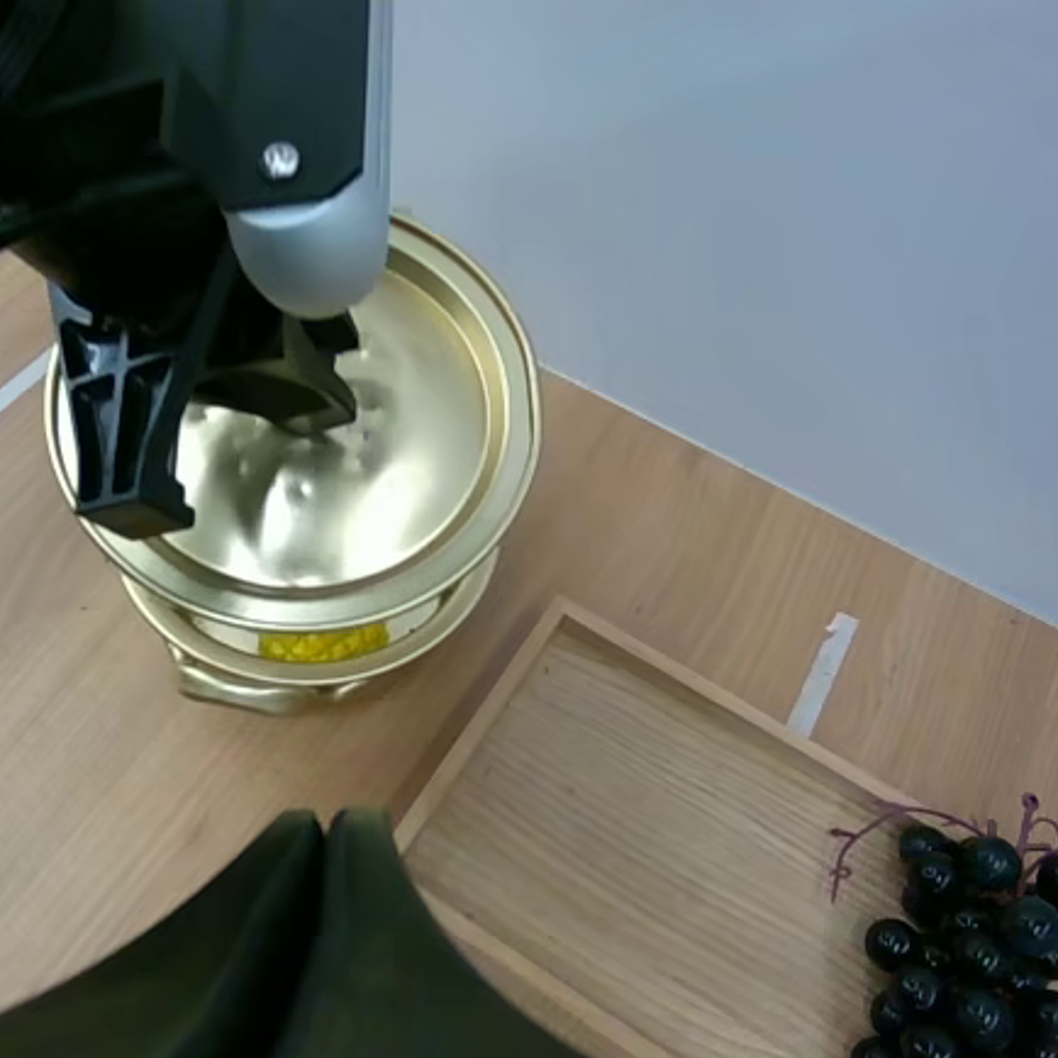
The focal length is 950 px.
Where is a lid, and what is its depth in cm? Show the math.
Location: (325, 530)
Endpoints: (195, 610), (515, 321)
Size in the image = sqrt((515 - 195)^2 + (610 - 321)^2) = 431 px
Real size ≈ 15.5 cm
Distance = focal length * real size / size in the image = 950 * 15.5 / 431 = 34.2 cm
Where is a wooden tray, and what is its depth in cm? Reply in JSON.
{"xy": [617, 842], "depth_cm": 40.8}
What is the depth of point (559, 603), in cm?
44.9
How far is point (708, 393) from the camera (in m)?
0.506
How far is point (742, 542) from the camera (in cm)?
50.5
